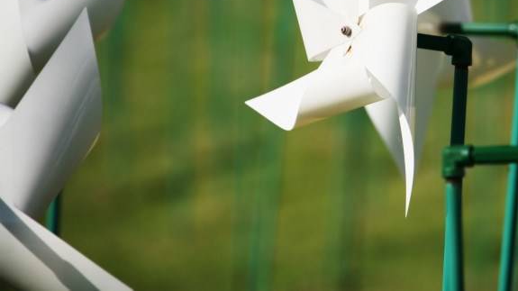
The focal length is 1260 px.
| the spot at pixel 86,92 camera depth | 117.1cm |
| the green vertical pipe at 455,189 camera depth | 109.6cm |
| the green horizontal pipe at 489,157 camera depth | 107.4cm |
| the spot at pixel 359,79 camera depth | 115.7cm |
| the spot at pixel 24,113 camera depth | 115.9cm |
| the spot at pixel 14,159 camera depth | 115.8cm |
